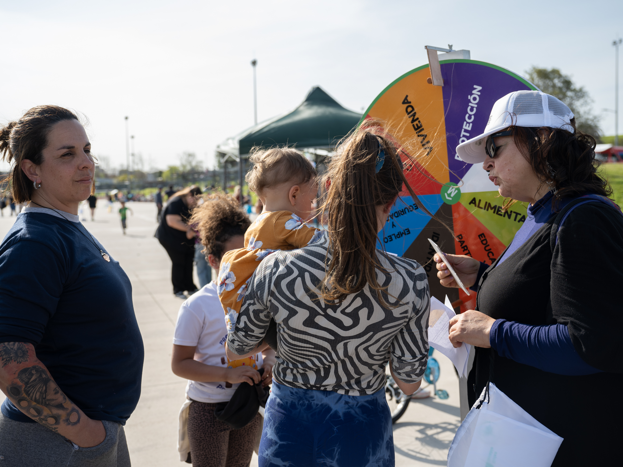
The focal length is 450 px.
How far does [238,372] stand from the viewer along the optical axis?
6.53 ft

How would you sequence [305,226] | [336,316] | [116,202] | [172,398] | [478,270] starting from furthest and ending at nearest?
[116,202] > [172,398] > [478,270] > [305,226] > [336,316]

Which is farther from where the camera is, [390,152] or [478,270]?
[478,270]

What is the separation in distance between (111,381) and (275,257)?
77 centimetres

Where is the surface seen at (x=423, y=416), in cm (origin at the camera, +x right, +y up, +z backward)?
(90, -146, -353)

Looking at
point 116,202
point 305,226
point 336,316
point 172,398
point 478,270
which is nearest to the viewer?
point 336,316

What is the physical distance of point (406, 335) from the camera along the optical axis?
4.31 feet

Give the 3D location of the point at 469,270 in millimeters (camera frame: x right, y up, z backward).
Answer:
(669, -155, -1878)

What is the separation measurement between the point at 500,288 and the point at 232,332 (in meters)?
0.86

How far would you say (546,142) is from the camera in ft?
4.50

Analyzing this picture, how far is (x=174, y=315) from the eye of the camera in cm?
635

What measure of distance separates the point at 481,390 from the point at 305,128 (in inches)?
251

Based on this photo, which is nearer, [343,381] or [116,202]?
[343,381]

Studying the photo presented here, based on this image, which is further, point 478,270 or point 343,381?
point 478,270

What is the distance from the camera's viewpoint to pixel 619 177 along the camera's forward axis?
1789 cm

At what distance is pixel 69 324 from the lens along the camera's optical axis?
4.73ft

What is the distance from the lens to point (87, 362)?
1.47m

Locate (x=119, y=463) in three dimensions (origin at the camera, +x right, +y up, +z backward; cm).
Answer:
(-70, -84, -163)

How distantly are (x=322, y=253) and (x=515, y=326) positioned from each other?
625 mm

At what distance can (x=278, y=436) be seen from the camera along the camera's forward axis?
1.36 meters

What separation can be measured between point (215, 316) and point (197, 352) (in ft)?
0.64

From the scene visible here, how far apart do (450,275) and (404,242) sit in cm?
47

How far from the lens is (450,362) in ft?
15.9
